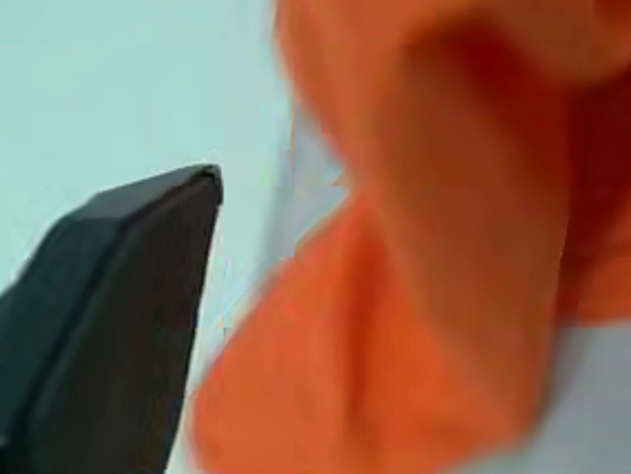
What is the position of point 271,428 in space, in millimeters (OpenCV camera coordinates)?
(-12, 55, 264)

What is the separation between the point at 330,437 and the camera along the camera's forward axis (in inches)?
9.92

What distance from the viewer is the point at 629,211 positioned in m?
0.23

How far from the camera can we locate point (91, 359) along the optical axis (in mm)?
72

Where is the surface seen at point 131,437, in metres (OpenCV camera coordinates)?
(-0.016, 0.017, 0.080)

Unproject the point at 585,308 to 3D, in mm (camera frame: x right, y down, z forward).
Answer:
(75, 20, 239)

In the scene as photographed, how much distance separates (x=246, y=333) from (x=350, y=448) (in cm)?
4.7

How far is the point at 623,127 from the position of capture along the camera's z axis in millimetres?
233

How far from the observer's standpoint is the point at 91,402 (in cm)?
7.3

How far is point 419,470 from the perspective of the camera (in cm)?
24.8

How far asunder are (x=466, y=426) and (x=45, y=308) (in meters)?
0.18

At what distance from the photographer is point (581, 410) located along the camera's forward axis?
238 millimetres

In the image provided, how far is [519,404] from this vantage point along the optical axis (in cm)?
22.5

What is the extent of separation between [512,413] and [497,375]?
0.03 m

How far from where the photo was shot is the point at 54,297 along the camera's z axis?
74 mm
